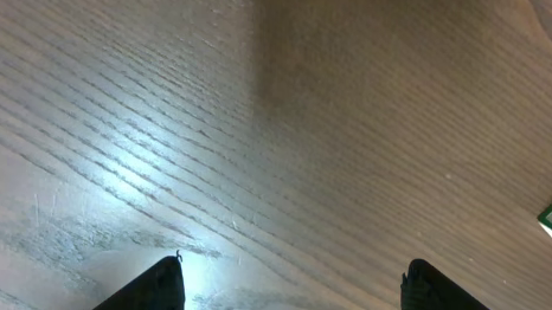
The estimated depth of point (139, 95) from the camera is 183 millimeters.
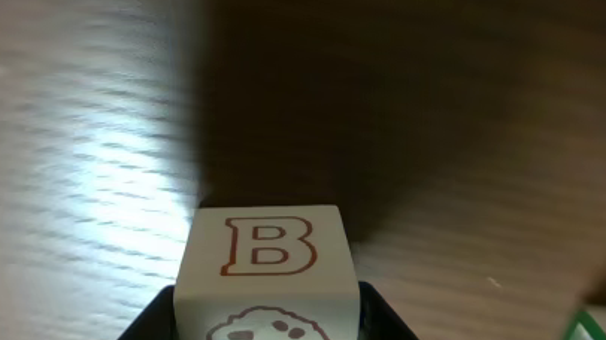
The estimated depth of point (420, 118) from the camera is 97 millimeters.
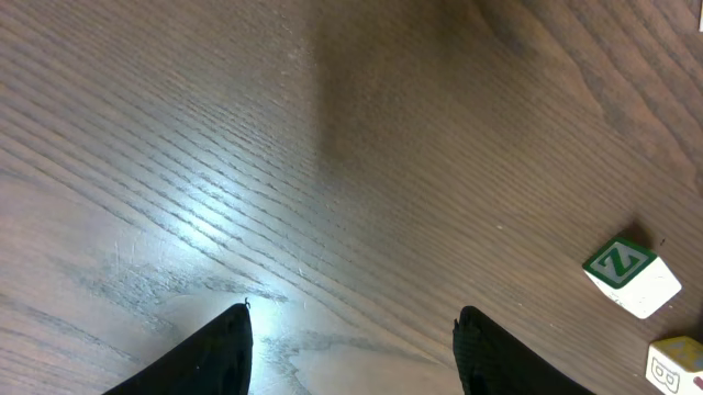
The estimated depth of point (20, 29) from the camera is 155 millimeters.
